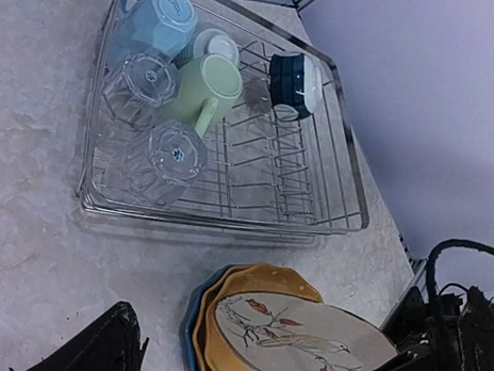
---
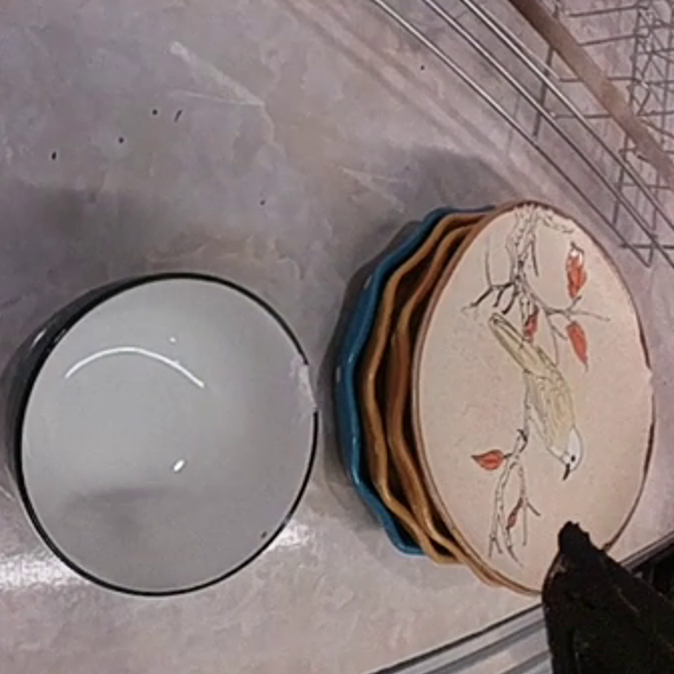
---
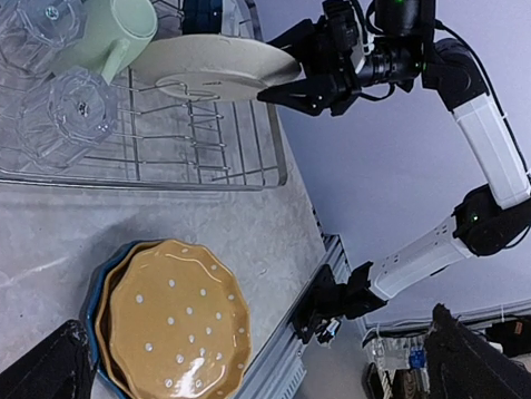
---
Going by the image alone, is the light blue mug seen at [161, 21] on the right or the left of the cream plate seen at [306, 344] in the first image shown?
Left
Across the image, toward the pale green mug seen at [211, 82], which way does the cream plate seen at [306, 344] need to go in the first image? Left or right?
Left
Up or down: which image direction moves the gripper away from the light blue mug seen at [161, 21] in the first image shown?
Down
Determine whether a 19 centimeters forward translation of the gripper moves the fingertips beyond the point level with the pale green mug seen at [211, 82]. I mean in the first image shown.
No
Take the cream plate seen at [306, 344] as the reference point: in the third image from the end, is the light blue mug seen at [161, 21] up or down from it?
Up
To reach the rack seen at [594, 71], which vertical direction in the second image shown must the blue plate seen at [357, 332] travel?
Up
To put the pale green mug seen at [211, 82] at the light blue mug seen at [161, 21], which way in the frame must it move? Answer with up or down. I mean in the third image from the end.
Up
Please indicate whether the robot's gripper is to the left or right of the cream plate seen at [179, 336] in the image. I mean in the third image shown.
Right
